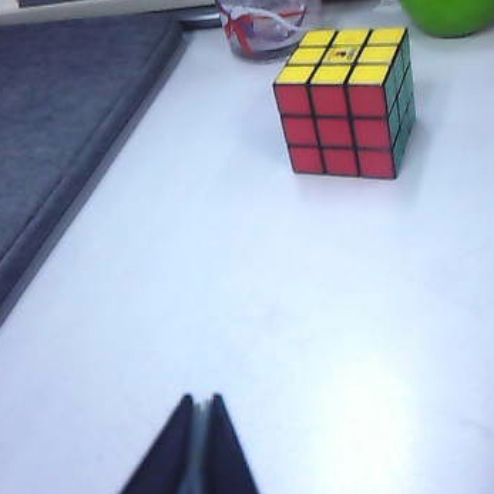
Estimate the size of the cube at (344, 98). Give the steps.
Actual size: about 7.7 cm
Opposite edges: (344, 30), (344, 174)
Apparent size = 174 - 30 = 144 px
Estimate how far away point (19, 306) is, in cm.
32.0
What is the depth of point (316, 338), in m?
0.265
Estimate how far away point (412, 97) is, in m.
0.362
